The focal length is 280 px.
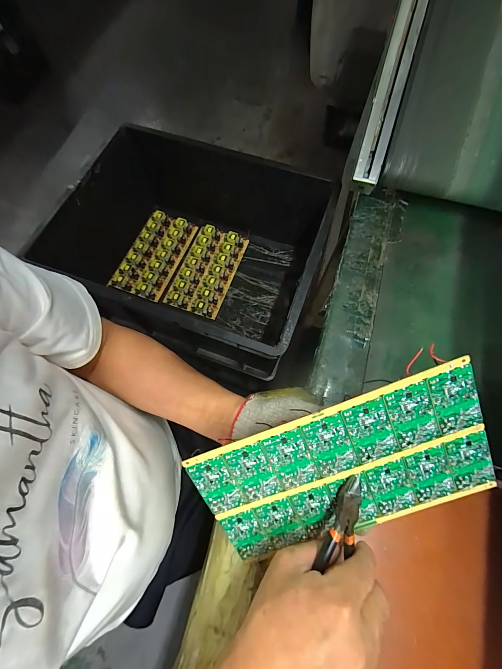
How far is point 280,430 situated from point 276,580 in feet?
0.39

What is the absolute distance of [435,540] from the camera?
327 mm

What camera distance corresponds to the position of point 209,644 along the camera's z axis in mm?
286

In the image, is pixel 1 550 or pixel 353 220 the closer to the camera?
pixel 1 550

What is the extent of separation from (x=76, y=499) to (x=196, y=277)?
2.006ft

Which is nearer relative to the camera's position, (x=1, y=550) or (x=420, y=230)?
(x=1, y=550)

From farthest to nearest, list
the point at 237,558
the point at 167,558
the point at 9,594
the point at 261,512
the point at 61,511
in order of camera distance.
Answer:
the point at 167,558 → the point at 237,558 → the point at 261,512 → the point at 61,511 → the point at 9,594

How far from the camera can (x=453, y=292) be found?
1.615 ft

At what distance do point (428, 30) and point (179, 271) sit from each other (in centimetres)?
71.9

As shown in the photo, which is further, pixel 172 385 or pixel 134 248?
pixel 134 248

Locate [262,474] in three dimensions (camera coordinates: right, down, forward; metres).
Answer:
(0.011, 0.132, 0.265)

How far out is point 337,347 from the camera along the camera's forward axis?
17.17 inches

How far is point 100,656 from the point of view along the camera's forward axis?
977 millimetres

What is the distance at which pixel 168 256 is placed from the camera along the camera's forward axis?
80.0 centimetres

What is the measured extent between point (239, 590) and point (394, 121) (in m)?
0.76

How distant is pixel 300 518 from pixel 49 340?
303 mm

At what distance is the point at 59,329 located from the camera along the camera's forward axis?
0.900 feet

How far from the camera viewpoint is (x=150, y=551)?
0.32 meters

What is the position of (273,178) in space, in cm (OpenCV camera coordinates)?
(5.3, -36.4, 65.0)

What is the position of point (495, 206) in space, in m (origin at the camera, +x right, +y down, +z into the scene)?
(0.446, -0.234, 0.510)

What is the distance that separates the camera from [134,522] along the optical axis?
0.967ft

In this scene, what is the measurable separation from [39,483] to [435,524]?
41.5 centimetres

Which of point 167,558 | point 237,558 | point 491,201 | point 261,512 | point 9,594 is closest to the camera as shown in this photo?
point 9,594
